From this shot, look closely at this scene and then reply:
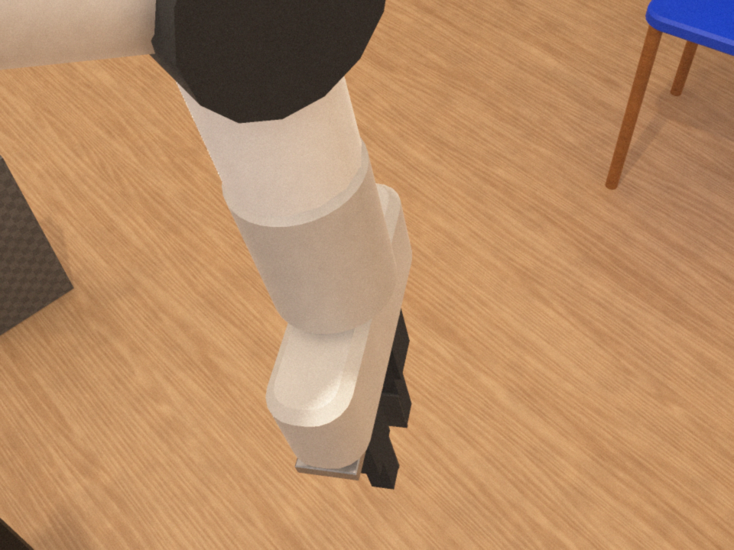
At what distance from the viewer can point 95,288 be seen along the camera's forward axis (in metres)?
1.745

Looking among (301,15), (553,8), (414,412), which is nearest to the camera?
(301,15)

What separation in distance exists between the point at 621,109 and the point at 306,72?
6.464 feet

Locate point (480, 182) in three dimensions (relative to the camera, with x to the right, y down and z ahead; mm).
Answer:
(263, -215, 1889)

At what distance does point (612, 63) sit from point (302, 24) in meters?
2.113

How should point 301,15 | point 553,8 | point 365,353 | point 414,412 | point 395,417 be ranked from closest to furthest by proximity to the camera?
1. point 301,15
2. point 365,353
3. point 395,417
4. point 414,412
5. point 553,8

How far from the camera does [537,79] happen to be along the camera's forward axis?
6.892 feet

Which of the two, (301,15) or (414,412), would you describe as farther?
(414,412)

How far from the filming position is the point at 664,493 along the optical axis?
4.660ft

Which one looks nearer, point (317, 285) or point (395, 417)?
point (317, 285)

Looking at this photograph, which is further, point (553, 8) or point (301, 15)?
point (553, 8)

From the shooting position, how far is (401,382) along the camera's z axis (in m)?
0.381

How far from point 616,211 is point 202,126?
5.625 ft

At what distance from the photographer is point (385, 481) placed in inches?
14.74

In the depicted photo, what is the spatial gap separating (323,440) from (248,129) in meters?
0.115

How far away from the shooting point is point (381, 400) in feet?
1.254

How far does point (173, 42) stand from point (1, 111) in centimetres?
217.6

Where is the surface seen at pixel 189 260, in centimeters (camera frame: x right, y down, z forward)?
(-38.7, -3.1, 178.1)

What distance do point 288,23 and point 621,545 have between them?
4.487 ft

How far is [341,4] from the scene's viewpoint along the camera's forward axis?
0.186m

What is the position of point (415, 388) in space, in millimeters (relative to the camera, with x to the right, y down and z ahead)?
(93, 218, 1567)

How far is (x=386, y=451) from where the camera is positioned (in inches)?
14.23

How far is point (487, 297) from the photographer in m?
1.690
